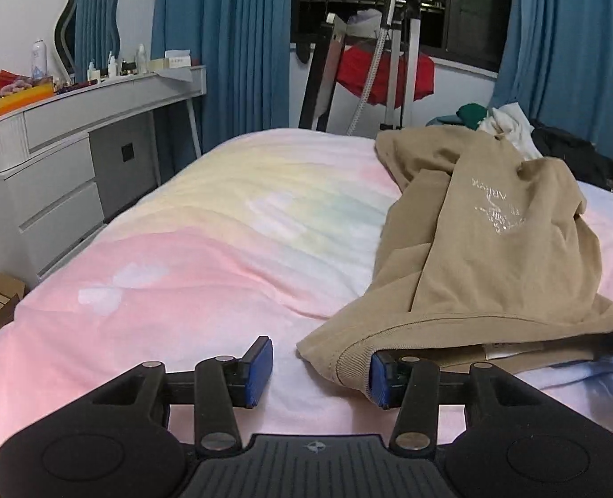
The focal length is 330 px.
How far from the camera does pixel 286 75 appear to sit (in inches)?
64.15

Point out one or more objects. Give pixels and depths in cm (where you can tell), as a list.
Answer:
- tan T-shirt [492,244]
- grey dressing table [55,169]: 80.2 cm
- pastel bed cover [180,267]
- metal stand [398,66]: 107.8 cm

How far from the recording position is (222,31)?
4.920ft

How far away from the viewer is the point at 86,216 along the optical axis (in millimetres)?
989

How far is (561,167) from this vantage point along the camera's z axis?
0.968 ft

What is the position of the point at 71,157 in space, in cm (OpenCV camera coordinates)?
(-76.5, -30.8, 85.3)

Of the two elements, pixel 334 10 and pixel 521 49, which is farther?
pixel 334 10

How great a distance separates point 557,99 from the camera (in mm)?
1173

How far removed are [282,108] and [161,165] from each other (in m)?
0.878

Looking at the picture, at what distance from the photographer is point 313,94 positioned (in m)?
1.024

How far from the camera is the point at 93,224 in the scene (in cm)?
103.2

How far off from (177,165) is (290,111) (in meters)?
0.813

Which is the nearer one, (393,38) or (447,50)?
(393,38)

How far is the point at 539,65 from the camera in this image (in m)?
1.131

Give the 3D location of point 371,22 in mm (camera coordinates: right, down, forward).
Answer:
(384, -1383, 1649)

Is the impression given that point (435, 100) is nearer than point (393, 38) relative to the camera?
No

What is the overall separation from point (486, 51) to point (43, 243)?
2192mm

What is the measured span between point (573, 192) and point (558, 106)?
147.2 centimetres
